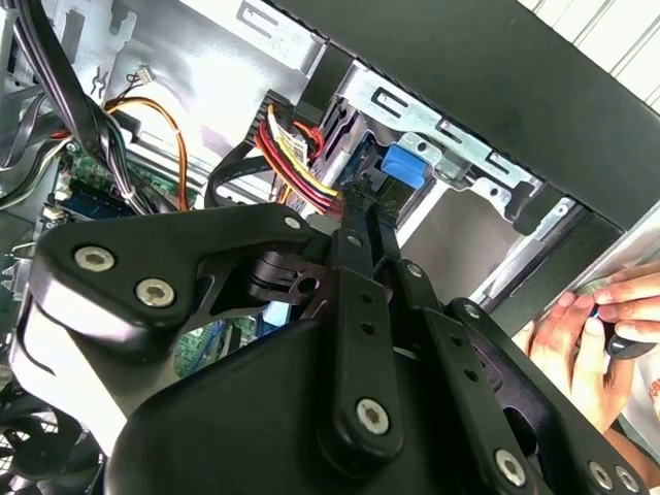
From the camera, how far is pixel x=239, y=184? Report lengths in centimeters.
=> Estimated at 31.8 cm.
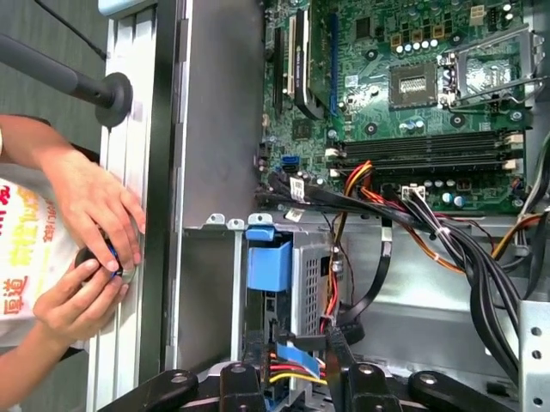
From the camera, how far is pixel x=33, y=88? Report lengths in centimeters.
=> Estimated at 210.0 cm.
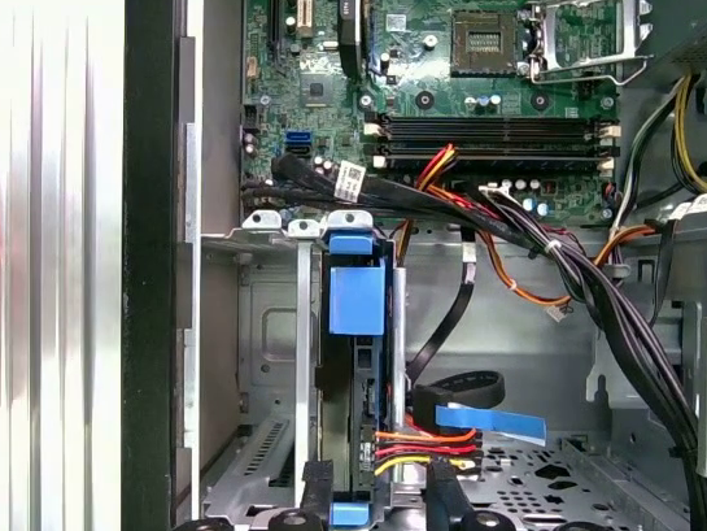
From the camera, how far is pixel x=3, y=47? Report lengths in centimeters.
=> Estimated at 36.6 cm.
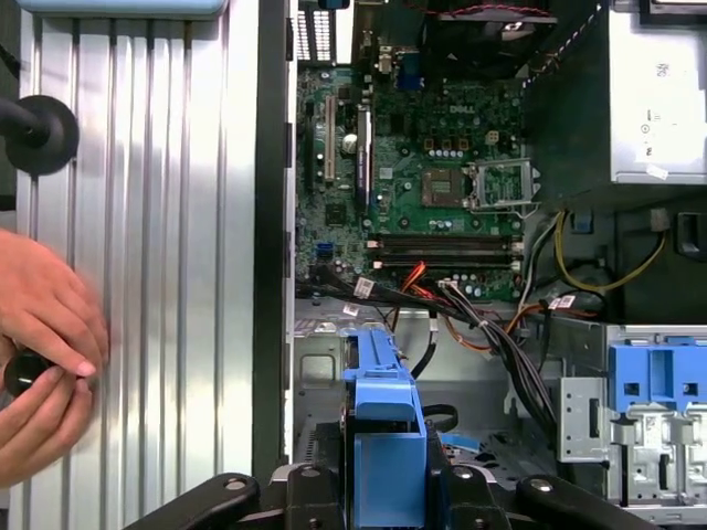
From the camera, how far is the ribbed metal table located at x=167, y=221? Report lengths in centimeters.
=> Estimated at 46.5 cm.
